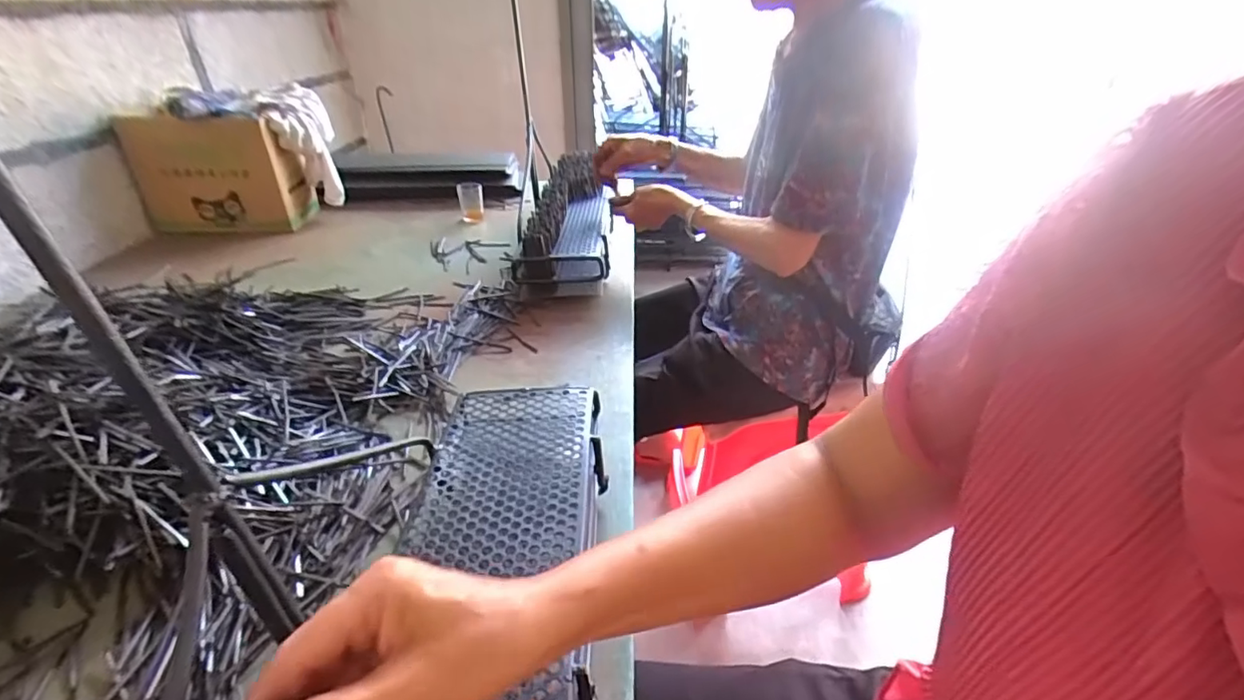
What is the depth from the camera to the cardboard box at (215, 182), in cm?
124.4
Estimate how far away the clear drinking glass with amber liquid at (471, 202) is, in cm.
129.4
